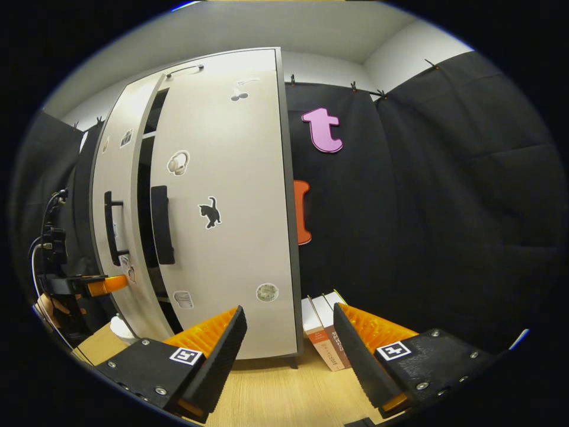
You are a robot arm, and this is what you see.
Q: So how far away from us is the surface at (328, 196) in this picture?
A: 87.3 centimetres
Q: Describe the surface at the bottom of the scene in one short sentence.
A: It is a light, wood-look surface.
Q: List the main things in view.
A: cabinet, stickers, handles, gripper fingers, black curtains, pink letter t, orange shape, book-like objects
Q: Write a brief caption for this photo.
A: Robot gripper facing a slightly open cabinet
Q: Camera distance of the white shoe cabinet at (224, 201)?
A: 30.2 centimetres
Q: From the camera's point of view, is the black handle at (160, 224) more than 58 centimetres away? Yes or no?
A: no
